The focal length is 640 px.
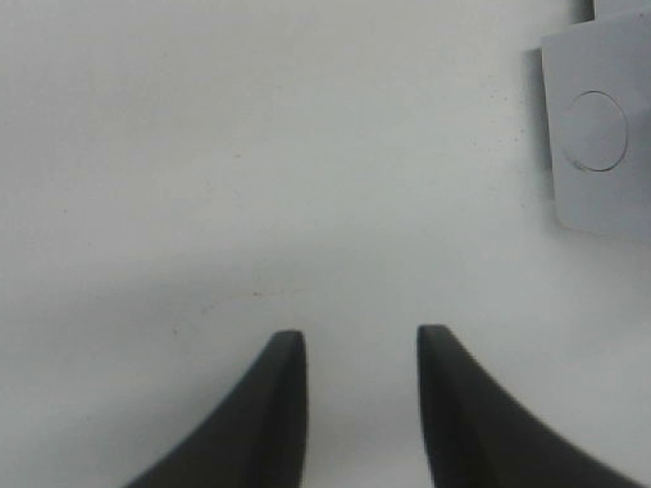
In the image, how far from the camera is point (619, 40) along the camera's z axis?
0.242 m

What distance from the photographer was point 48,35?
215mm

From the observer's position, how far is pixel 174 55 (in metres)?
0.232

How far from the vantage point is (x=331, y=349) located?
0.285 meters

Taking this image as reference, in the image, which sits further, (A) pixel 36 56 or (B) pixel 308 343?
(B) pixel 308 343

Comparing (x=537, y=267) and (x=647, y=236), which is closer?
(x=647, y=236)

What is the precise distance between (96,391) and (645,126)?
228 mm

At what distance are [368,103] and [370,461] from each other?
0.542ft

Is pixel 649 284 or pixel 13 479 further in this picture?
pixel 649 284

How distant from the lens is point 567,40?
0.874ft

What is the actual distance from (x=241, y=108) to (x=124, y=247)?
0.068 metres

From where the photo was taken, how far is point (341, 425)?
0.295 metres

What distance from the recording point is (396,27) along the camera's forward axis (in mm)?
266

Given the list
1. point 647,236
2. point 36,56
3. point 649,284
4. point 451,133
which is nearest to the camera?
point 36,56

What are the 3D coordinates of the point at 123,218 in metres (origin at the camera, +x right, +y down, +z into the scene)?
(-0.073, -0.010, 0.237)

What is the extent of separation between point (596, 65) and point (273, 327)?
0.560 ft

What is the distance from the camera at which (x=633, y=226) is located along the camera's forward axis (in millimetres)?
254

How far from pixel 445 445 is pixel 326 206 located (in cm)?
16.9

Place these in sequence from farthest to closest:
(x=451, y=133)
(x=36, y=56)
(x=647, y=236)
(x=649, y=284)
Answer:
(x=649, y=284) → (x=451, y=133) → (x=647, y=236) → (x=36, y=56)

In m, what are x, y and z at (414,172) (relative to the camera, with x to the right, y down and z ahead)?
(0.040, -0.032, 0.284)

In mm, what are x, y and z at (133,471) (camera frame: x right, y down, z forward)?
(-21, 25, 73)

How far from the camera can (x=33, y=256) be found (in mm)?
228

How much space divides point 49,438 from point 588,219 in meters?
0.231
